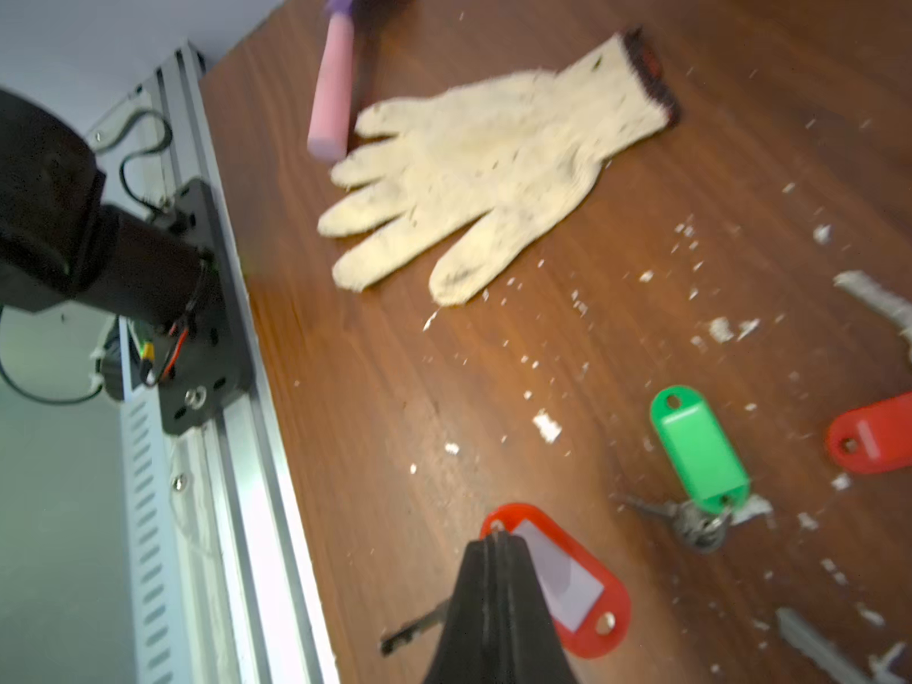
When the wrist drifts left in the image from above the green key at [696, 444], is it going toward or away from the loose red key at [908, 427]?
Away from.
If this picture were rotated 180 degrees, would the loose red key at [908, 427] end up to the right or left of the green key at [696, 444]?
Left.
